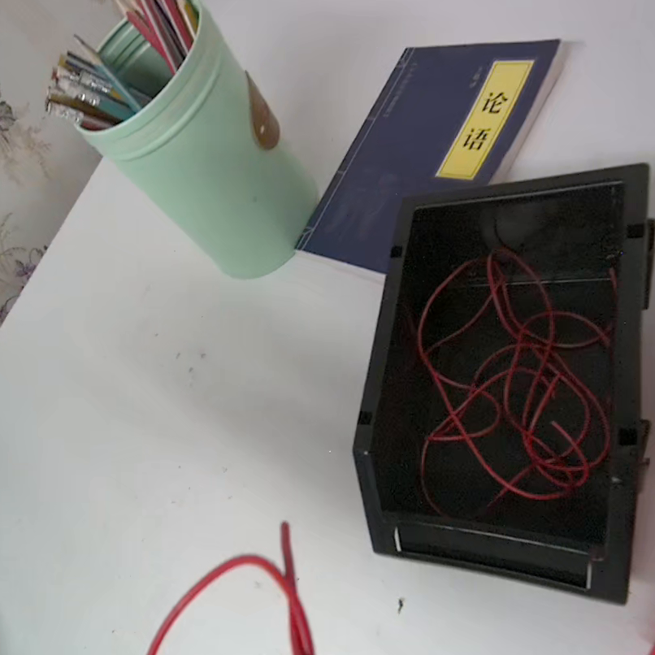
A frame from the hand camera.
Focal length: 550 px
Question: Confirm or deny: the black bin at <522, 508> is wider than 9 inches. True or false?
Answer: False

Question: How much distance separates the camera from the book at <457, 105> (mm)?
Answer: Around 400 millimeters

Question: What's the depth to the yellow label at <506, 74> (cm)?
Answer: Around 38.5 centimeters

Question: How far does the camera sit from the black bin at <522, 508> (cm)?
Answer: Around 29.5 centimeters

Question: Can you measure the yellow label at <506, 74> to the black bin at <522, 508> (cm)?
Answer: Around 28.4 centimeters

